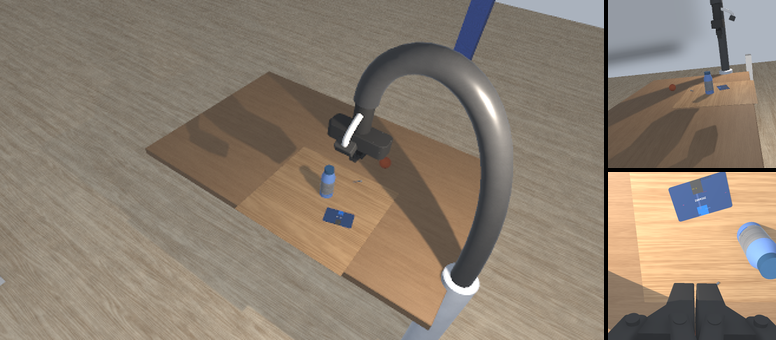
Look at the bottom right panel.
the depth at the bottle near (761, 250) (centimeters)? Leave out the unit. 26.9
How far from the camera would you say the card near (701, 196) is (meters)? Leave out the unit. 0.323
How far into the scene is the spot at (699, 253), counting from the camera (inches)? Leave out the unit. 14.5
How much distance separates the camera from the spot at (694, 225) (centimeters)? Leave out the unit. 34.5
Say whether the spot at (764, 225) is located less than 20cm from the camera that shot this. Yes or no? no
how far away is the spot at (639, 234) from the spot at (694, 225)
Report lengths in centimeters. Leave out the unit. 9.1
